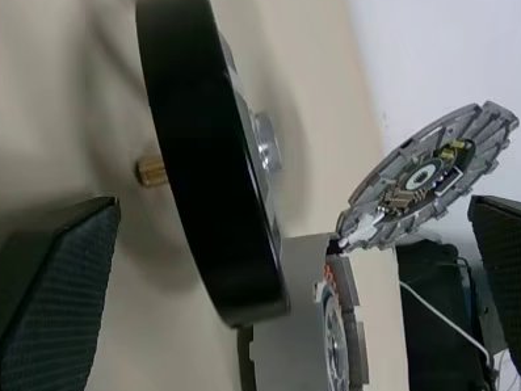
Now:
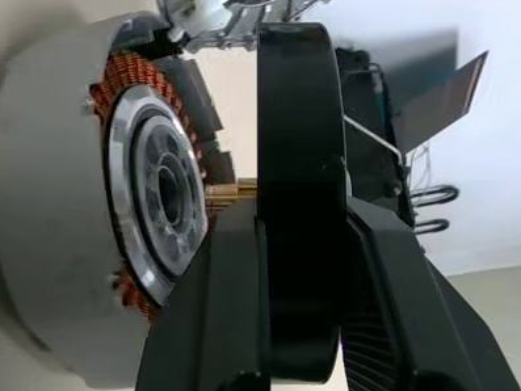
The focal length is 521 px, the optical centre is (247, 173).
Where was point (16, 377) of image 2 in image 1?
out of view
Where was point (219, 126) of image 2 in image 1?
[357, 303]
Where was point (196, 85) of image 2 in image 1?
[346, 273]
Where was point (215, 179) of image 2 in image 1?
[351, 344]
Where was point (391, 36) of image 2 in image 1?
hidden
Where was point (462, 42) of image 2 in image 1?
out of view
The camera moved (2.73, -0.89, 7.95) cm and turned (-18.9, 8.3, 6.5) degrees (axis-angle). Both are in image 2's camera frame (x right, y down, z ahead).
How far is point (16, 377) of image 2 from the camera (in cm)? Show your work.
Match in image 1: out of view, so can't triangulate
Depth ≈ 10.2 cm
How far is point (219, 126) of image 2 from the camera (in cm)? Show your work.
Match in image 1: (357, 303)
Lens distortion: small
With the camera's turn undone = (357, 303) rotated by (18.9, -8.3, -6.5) degrees = (282, 119)
Disparity in x = 282 − 219 = 63 px
Pixels from centre = 282 − 247 = 35 px
Depth = (focal length × move right − pixels from centre × move ahead) ÷ disparity = (521 × 2.73 − 35 × 7.95) ÷ 63 = (1422.33 − 278.25) ÷ 63 = 1144.08 ÷ 63 = 18.2 cm
